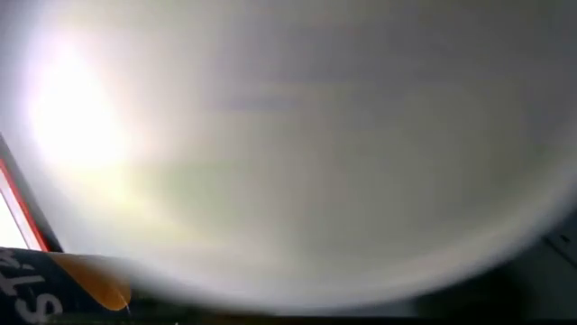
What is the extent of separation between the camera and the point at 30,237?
0.240 meters

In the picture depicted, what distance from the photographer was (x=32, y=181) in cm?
25.4

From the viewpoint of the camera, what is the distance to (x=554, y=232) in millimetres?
208

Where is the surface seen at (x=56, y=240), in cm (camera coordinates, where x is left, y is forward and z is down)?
(18.1, 23.2, 6.1)

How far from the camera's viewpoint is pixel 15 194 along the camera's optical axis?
0.251 metres

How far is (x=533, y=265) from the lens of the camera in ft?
0.700

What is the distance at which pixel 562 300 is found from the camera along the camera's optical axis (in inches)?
8.11

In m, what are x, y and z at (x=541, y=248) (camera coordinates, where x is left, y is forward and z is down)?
(-0.189, 0.216, 0.063)

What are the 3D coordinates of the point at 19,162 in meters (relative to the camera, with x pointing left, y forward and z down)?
(0.235, 0.260, -0.002)

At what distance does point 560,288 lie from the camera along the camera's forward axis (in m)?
0.208

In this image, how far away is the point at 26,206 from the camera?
0.811 ft

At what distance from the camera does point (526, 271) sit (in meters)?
0.213
